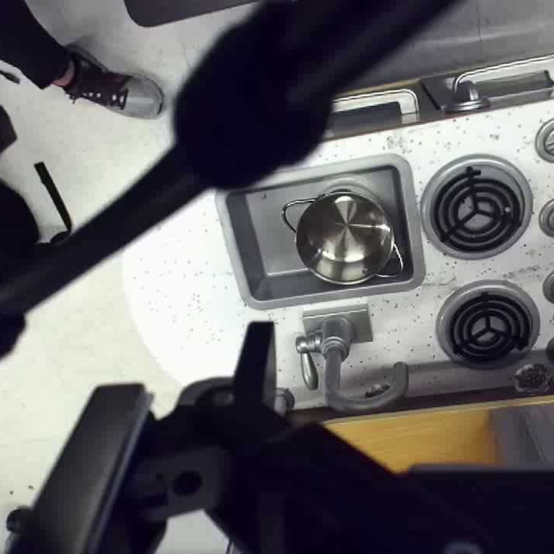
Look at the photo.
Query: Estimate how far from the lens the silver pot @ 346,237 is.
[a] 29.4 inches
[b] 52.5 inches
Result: [a] 29.4 inches
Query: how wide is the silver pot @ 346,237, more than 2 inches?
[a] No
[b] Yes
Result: [b] Yes
